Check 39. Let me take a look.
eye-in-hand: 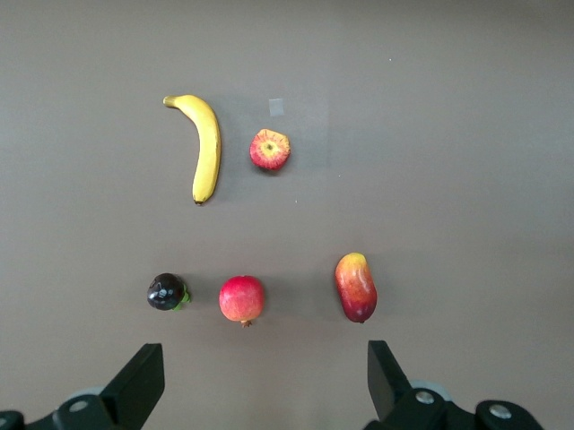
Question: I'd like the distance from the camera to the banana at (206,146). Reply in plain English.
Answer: The camera is 579 millimeters from the banana at (206,146).

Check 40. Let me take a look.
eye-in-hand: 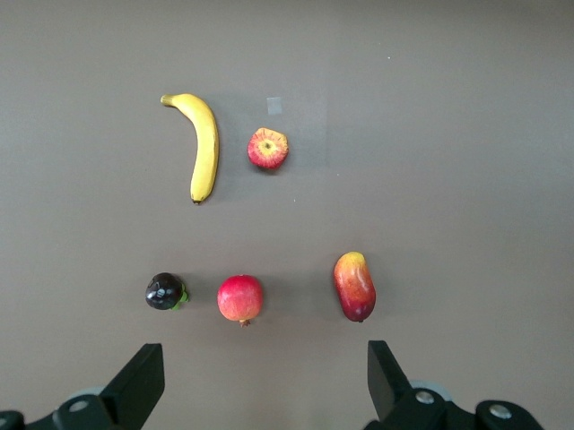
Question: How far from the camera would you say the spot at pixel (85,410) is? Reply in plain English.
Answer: About 101 millimeters from the camera.

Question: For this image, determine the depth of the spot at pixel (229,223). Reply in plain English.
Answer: The depth is 622 millimeters.

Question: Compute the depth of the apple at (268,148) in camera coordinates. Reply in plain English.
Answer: 551 millimeters.

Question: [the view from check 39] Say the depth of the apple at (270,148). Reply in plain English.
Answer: Somewhere near 554 millimeters.

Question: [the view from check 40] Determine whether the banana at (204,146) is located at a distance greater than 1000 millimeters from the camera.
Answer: No

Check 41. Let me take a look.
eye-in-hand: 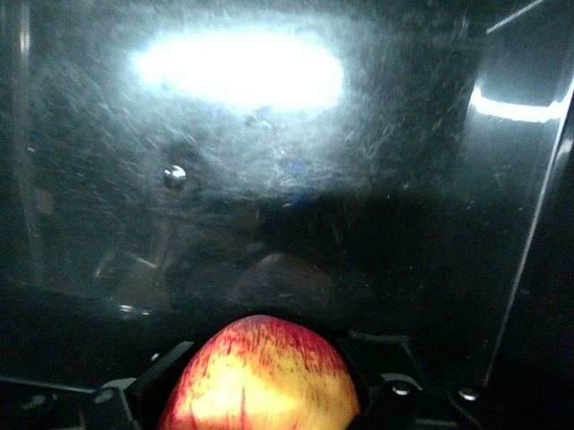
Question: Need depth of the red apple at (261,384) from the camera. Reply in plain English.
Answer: About 106 millimeters from the camera.

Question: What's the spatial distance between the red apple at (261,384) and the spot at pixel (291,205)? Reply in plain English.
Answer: It comes to 68 millimeters.

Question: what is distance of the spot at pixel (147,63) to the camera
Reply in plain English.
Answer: The camera is 134 millimeters from the spot at pixel (147,63).

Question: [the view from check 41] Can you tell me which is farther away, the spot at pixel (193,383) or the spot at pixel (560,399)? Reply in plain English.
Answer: The spot at pixel (560,399) is further.

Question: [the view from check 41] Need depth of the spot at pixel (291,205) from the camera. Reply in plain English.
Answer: It's roughly 143 millimeters from the lens.

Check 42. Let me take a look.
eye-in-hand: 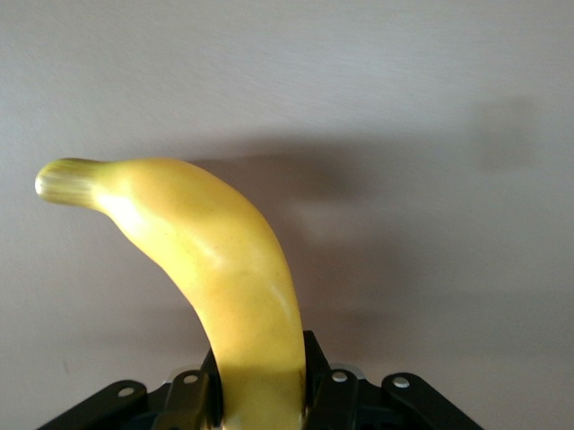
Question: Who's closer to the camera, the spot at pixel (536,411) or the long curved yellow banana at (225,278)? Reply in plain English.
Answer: The long curved yellow banana at (225,278), I think.

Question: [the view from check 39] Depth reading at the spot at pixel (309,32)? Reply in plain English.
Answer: About 595 millimeters from the camera.

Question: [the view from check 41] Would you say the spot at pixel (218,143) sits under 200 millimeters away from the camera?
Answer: Yes

